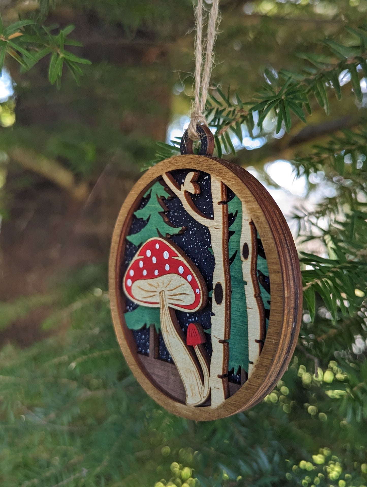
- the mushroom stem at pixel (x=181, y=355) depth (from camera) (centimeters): 17
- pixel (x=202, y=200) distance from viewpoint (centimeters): 17
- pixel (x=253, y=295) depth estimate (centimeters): 15
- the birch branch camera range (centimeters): 17
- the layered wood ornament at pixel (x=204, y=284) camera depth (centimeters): 16
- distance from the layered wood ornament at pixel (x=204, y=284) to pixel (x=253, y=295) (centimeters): 2
